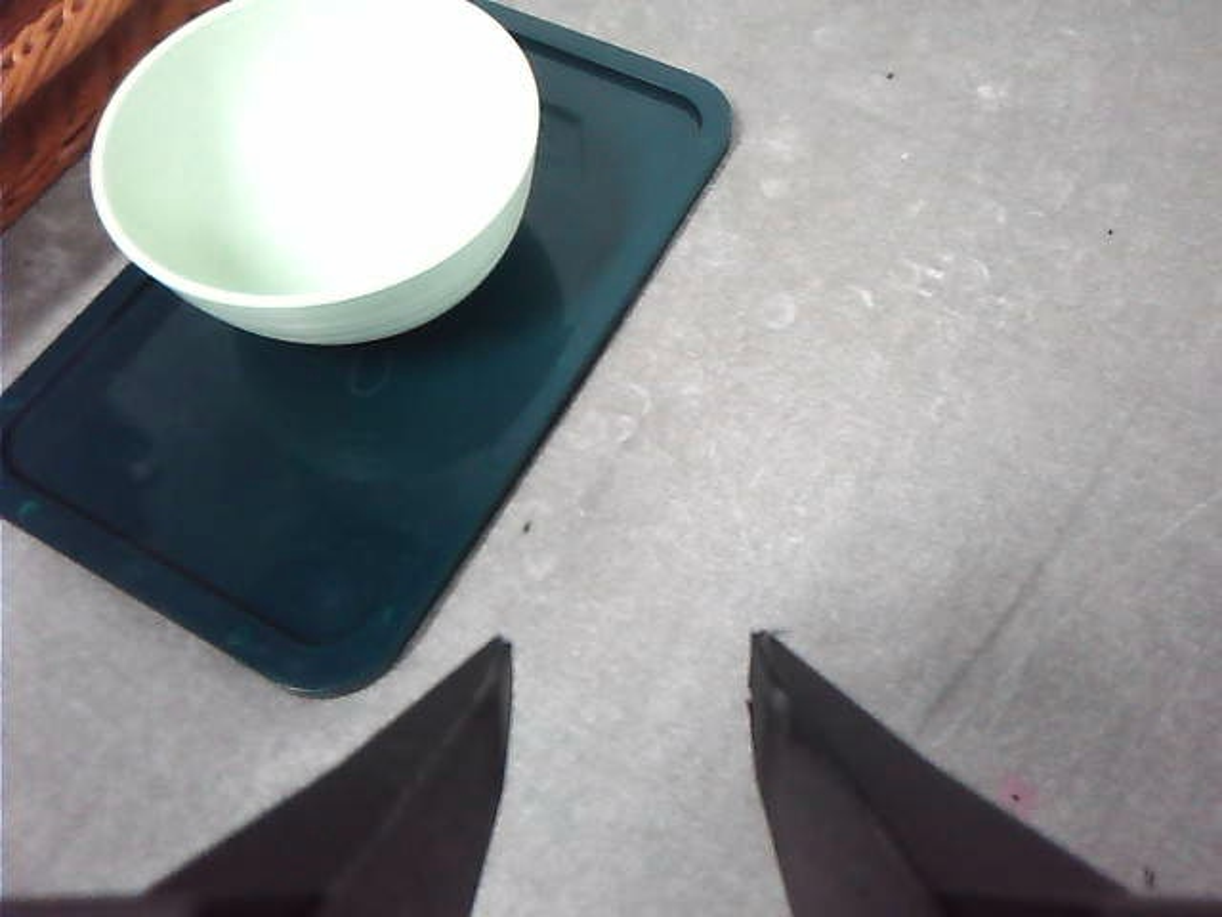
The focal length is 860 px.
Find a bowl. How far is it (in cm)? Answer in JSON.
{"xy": [312, 163], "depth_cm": 31.0}
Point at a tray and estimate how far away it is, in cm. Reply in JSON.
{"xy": [291, 497], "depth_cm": 27.1}
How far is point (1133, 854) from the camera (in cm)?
23.0
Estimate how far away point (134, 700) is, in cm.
24.8
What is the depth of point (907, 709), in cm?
24.6
